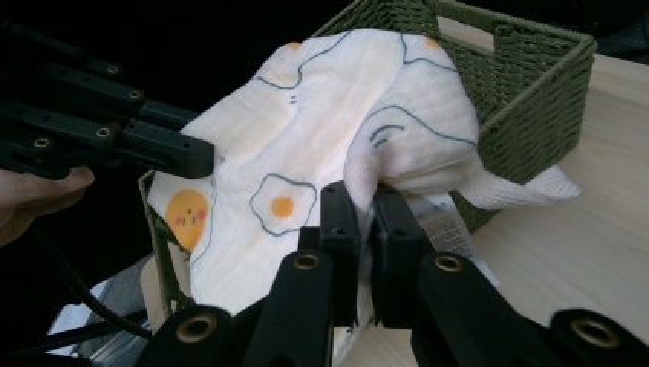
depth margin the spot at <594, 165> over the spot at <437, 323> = 9.6 inches
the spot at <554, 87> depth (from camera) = 9.6 inches
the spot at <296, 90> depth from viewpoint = 6.3 inches
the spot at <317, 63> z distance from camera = 5.9 inches
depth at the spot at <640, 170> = 11.1 inches
